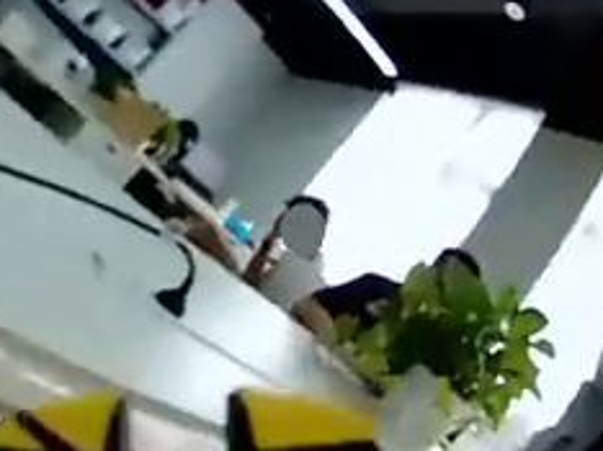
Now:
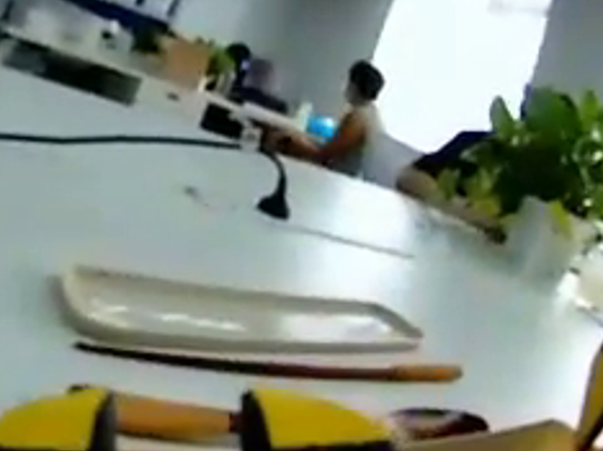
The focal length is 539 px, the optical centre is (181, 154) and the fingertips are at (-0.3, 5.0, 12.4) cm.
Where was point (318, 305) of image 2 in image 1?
[185, 418]
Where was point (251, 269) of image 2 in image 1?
[130, 361]
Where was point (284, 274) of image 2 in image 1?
[160, 375]
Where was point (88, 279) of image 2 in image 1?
out of view
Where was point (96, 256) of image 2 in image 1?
out of view
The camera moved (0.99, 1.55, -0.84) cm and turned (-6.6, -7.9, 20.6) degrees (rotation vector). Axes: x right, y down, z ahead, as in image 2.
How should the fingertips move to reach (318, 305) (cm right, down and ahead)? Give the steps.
In image 1: (185, 418)
Lens distortion: too large to triangulate
Depth by eye ~ 32.3 cm
Right of the camera ~ 8.6 cm
Down from the camera ~ 9.5 cm
Offset = (right, down, depth) - fingertips = (8.6, 9.5, 32.3) - (-0.3, 5.0, 12.4) = (8.9, 4.5, 19.9) cm
If I closed now, would that point be between the fingertips? no
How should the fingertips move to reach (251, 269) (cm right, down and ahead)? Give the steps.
In image 1: (130, 361)
Lens distortion: too large to triangulate
Depth by eye ~ 35.9 cm
Right of the camera ~ 4.8 cm
Down from the camera ~ 7.8 cm
Offset = (right, down, depth) - fingertips = (4.8, 7.8, 35.9) - (-0.3, 5.0, 12.4) = (5.1, 2.8, 23.5) cm
If I closed now, would that point be between the fingertips? no
